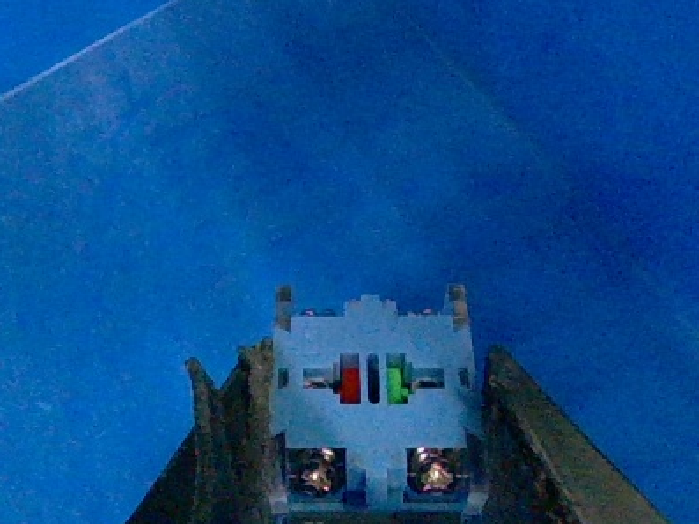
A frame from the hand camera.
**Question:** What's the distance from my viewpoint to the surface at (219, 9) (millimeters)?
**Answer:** 291 millimeters

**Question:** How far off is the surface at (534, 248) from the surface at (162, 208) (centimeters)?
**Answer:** 13.3 centimeters

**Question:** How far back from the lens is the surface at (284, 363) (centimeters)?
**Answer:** 9.8 centimeters

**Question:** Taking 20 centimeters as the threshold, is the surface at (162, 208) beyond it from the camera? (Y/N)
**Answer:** Y

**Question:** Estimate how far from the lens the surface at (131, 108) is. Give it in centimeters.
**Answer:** 28.0 centimeters

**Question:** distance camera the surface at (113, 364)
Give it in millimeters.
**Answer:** 235 millimeters

